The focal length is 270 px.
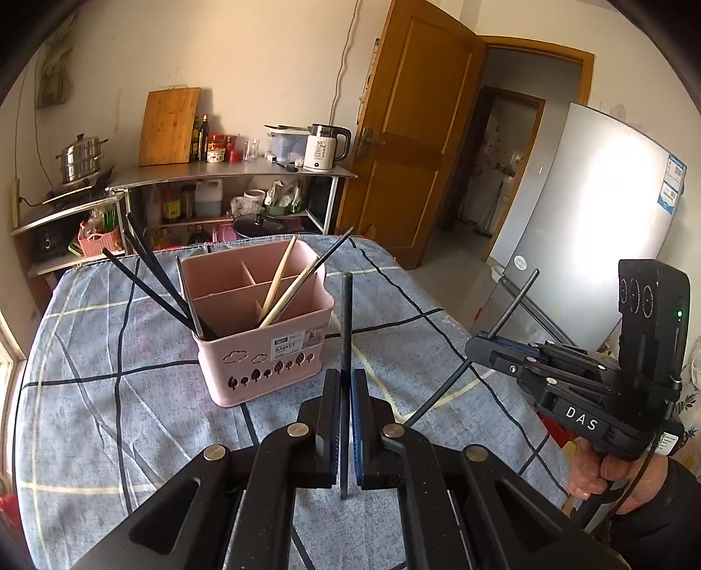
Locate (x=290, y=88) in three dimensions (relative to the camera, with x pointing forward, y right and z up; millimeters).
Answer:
(1149, -328, 1262)

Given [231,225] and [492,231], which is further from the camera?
[492,231]

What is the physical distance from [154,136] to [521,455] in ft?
5.91

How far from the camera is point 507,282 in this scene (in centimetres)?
91.3

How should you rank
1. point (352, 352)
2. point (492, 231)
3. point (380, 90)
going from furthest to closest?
point (492, 231), point (380, 90), point (352, 352)

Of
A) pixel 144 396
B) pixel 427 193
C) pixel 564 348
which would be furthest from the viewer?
pixel 427 193

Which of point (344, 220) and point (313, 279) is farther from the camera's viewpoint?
point (344, 220)

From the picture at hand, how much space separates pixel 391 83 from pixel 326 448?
5.212 feet

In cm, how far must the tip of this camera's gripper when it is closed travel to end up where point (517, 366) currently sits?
10.8

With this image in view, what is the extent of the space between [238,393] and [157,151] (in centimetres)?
146.1

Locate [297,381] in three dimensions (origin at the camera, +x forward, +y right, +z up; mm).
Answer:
(323, -62, -93)

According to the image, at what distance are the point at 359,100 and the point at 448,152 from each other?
2.264 feet

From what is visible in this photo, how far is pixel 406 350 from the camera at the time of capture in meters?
0.40

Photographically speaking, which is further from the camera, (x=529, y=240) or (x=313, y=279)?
(x=529, y=240)

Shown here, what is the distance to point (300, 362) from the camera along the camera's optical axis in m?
0.32

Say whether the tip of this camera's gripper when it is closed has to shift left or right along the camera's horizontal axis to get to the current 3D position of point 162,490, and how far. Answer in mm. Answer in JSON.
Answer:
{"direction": "left", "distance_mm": 49}

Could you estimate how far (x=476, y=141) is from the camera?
8.175 ft

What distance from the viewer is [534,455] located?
27.9cm

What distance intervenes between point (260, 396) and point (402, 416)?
0.17m

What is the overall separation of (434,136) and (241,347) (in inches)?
67.79

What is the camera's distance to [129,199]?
2.651ft

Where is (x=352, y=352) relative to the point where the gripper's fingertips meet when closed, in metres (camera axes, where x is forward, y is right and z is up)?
(0.243, 0.008, -0.029)

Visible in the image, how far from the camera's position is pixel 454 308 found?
1.89 m

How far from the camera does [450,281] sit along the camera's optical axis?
7.167 ft

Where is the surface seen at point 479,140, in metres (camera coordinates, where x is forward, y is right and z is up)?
(2.489, 1.573, 1.991)

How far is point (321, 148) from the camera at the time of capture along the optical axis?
3.584 ft

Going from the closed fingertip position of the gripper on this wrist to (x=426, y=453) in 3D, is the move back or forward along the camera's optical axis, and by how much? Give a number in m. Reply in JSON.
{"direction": "back", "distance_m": 0.063}
